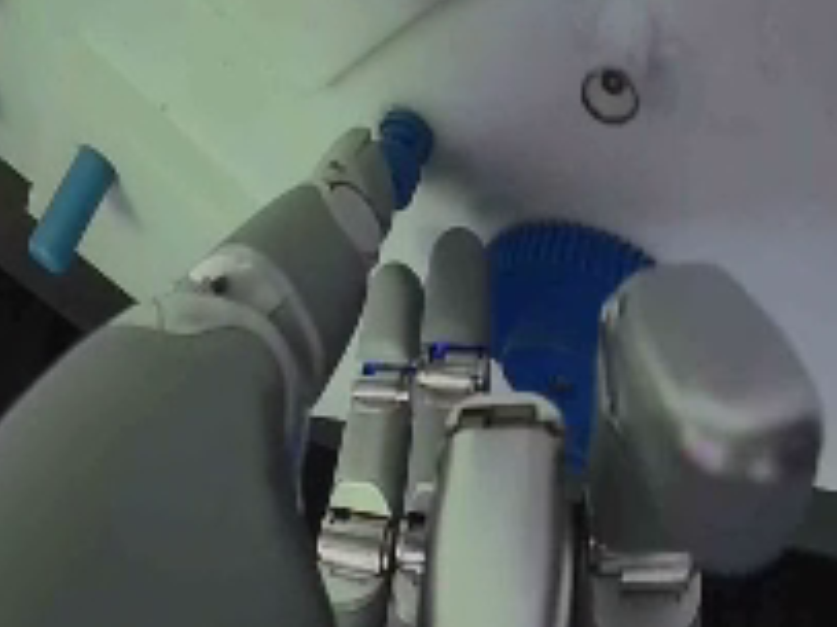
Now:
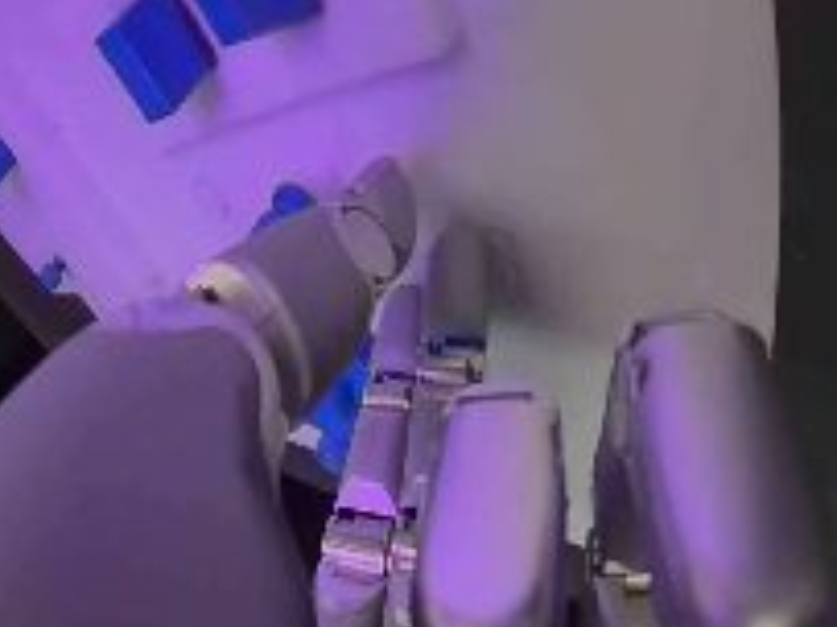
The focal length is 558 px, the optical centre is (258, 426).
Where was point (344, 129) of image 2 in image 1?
out of view
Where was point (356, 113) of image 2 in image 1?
out of view
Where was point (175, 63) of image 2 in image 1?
out of view
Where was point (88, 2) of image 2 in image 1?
out of view
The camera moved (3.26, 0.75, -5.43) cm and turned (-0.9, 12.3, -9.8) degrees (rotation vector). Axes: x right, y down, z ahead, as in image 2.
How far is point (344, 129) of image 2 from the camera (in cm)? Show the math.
Match in image 1: out of view, so can't triangulate
Depth by eye: about 12.9 cm
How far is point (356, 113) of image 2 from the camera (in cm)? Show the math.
Match in image 1: out of view, so can't triangulate
Depth by eye: about 12.3 cm
